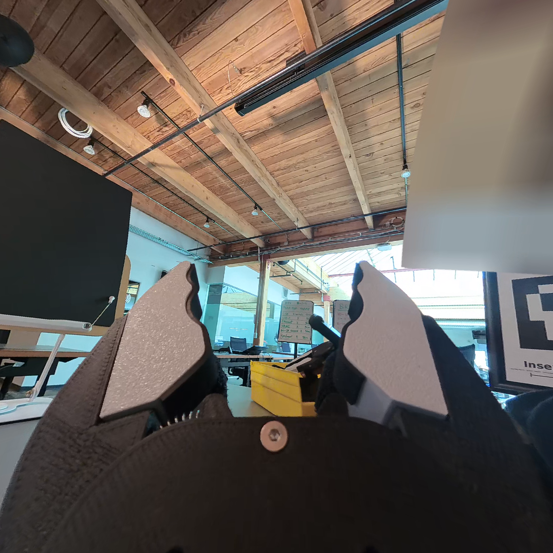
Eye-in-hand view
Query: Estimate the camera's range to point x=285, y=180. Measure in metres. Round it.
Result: about 3.76 metres
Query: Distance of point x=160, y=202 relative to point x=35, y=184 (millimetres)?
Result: about 4689 millimetres
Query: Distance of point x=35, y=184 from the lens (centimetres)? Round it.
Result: about 52 centimetres
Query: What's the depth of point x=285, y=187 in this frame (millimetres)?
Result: about 3922 millimetres
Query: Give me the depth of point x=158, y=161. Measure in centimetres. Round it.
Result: about 332 centimetres
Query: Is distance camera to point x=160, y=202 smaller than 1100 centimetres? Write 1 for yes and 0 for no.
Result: 1
